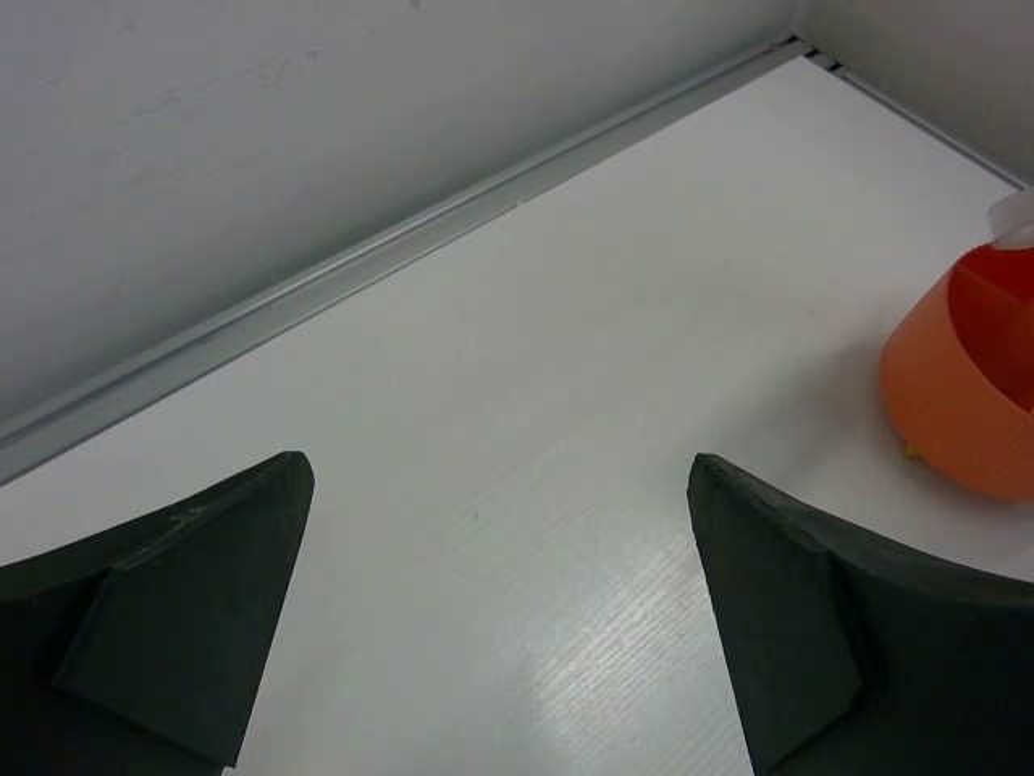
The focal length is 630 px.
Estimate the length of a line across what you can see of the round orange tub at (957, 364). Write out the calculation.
True span ≈ 13.4 cm
Edges: (957, 262), (957, 480)
Span in the image = 480 − 262 = 218 px
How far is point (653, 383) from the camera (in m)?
0.428
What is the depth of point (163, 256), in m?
0.409
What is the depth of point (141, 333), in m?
0.433
